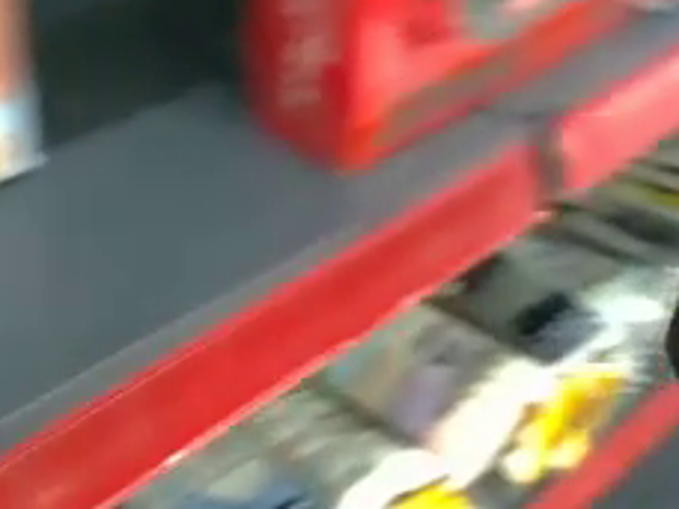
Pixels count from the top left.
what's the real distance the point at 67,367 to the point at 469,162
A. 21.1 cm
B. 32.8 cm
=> A. 21.1 cm
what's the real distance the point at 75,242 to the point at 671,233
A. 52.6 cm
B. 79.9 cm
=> B. 79.9 cm
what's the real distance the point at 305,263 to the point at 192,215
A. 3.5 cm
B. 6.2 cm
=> B. 6.2 cm
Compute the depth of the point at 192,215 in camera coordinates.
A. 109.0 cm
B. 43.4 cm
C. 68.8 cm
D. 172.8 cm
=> B. 43.4 cm
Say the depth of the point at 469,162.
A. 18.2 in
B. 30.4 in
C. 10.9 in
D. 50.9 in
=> A. 18.2 in
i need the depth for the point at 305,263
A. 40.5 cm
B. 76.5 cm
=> A. 40.5 cm
